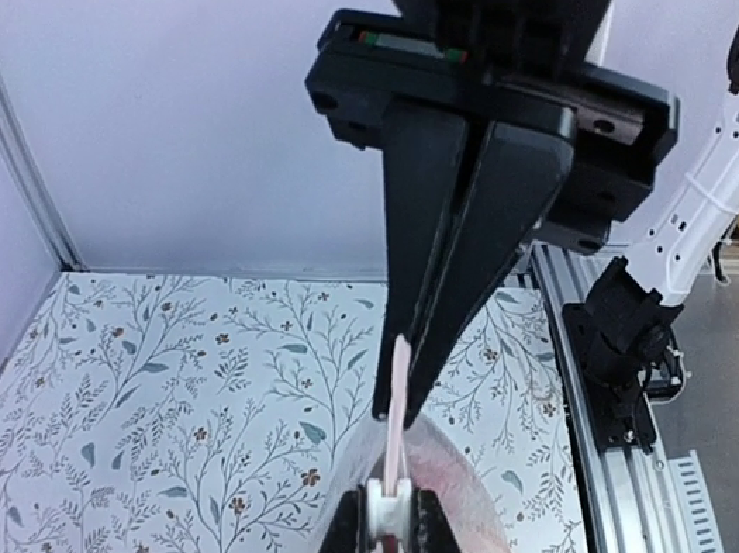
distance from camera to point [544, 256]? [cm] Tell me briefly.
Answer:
From the lens, point [544, 256] is about 63.4 centimetres away.
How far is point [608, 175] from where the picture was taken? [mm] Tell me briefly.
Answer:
Seen from the camera, point [608, 175] lies at a depth of 117 millimetres.
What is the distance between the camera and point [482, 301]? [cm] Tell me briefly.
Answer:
Point [482, 301] appears at a camera distance of 11.2 centimetres.
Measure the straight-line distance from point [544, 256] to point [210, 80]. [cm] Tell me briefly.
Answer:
Point [544, 256] and point [210, 80] are 48.7 centimetres apart.
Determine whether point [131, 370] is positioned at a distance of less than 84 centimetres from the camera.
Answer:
Yes.
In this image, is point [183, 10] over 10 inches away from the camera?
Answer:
Yes.
